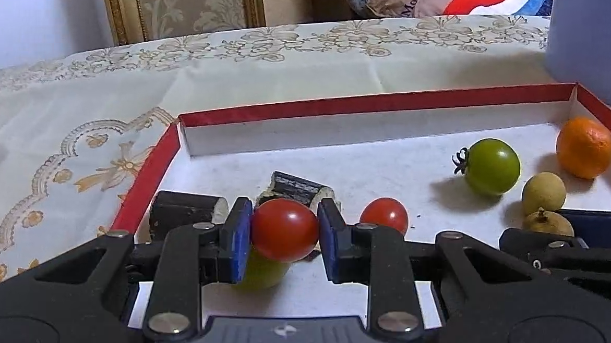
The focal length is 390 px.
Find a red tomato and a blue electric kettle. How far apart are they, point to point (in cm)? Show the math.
Red tomato: pixel (283, 227), depth ≈ 12.9 cm
Blue electric kettle: pixel (602, 50), depth ≈ 28.1 cm
Gap across the image ≈ 32.3 cm
Depth gap = 28.1 - 12.9 = 15.2 cm
Distance = √(gap across the image² + depth gap²) = √(32.3² + 15.2²) = 35.7 cm
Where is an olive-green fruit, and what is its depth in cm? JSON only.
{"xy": [544, 192], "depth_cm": 17.5}
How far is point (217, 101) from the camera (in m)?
0.36
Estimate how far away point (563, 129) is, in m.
0.21
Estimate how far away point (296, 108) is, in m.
0.27
